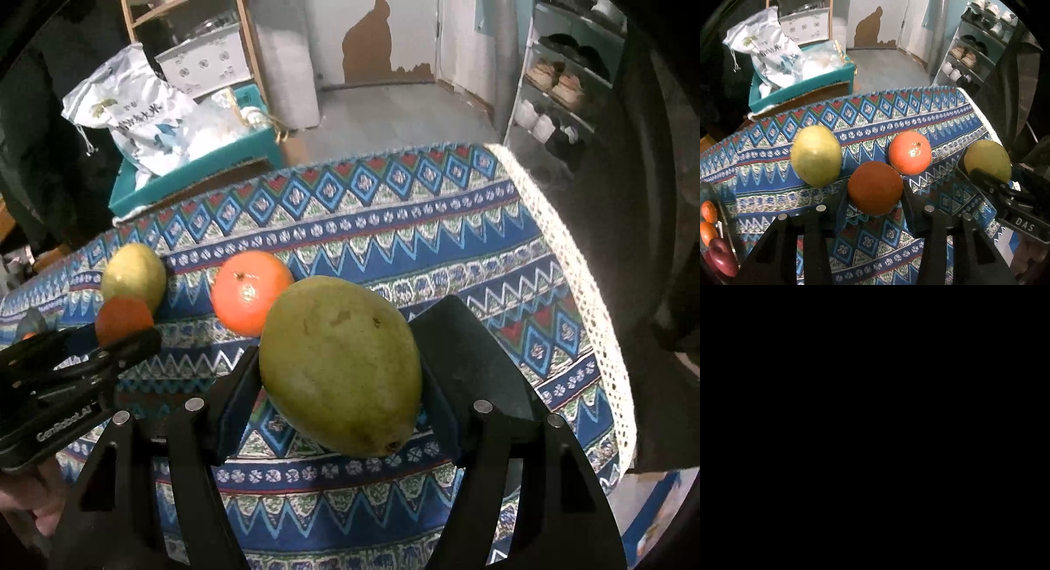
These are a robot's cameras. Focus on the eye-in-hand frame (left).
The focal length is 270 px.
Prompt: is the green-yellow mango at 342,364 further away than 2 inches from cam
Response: Yes

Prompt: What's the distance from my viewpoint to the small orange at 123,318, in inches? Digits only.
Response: 5.0

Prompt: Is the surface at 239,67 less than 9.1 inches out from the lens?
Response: No

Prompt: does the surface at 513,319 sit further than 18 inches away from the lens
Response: No

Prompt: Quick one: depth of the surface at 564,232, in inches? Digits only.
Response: 7.8

